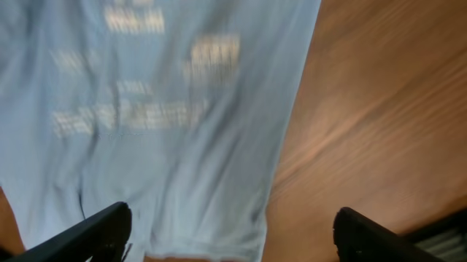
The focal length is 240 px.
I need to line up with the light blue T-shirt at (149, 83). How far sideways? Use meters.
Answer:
0.08 meters left or so.
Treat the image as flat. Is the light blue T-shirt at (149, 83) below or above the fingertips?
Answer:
In the image, the light blue T-shirt at (149, 83) is above the fingertips.
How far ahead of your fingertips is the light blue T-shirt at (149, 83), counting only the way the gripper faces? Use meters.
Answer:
0.16 meters ahead.
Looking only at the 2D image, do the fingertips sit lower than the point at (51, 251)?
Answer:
No.
